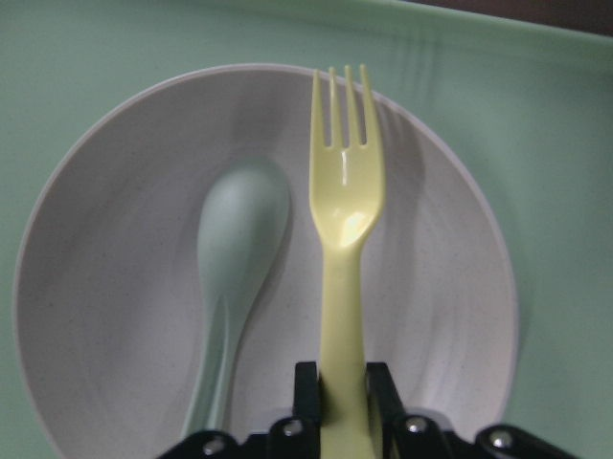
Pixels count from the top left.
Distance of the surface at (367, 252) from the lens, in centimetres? approximately 18.7 cm
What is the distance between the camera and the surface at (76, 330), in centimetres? approximately 19.2 cm
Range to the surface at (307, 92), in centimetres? approximately 16.9 cm
